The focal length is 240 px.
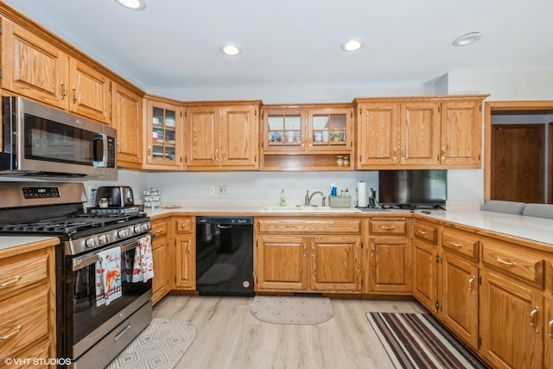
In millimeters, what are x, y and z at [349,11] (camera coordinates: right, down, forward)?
(525, -1243, 1724)

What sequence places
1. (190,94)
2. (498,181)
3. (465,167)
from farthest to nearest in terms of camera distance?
(498,181)
(190,94)
(465,167)

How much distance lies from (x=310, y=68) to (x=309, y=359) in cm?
263

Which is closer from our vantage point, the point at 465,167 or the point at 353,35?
the point at 353,35

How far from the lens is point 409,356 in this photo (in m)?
1.68

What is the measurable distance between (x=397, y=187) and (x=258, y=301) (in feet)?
6.61

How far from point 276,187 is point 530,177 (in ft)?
13.3

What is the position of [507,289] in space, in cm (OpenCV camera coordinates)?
(129, 58, 134)

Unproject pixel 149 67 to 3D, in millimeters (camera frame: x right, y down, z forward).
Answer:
(-1363, -1256, 2582)

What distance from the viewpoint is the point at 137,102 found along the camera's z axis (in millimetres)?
2500

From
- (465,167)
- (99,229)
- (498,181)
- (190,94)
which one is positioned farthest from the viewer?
(498,181)

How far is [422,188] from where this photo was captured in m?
2.77

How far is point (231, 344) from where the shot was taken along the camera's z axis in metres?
1.80

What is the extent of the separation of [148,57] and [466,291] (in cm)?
334

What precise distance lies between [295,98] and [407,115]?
132 centimetres

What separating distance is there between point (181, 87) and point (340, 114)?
207cm

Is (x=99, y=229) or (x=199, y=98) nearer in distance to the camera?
(x=99, y=229)

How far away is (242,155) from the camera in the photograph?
9.07 feet

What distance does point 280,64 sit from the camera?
2.50 m

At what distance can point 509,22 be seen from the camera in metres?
1.86

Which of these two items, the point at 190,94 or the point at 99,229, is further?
the point at 190,94

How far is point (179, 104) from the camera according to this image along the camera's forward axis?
278cm

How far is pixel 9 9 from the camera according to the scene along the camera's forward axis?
1.30 meters
